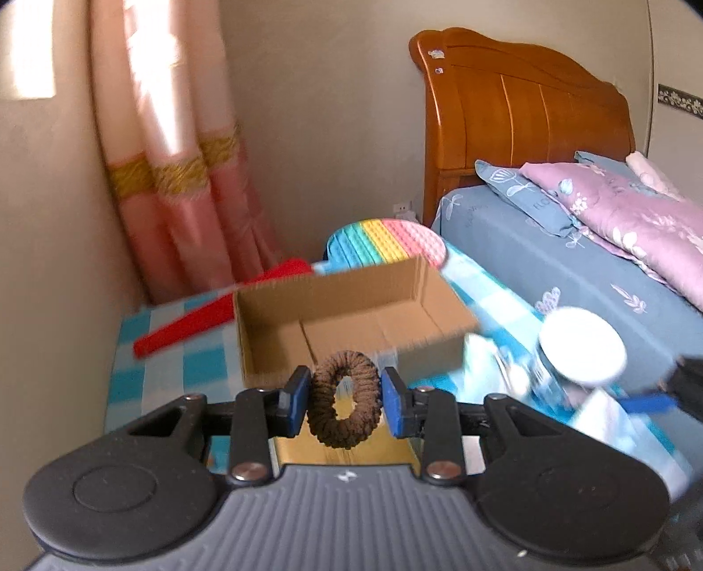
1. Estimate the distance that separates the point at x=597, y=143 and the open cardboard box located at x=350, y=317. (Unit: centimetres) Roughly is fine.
approx. 172 centimetres
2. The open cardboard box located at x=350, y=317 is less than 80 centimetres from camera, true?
yes
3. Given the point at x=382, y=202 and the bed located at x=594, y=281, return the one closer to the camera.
the bed located at x=594, y=281
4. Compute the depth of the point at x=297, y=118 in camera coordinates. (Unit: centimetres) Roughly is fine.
approx. 97 centimetres
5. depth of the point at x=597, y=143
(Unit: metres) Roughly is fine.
approx. 1.25 metres
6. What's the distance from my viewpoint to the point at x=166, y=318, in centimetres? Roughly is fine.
approx. 42 centimetres
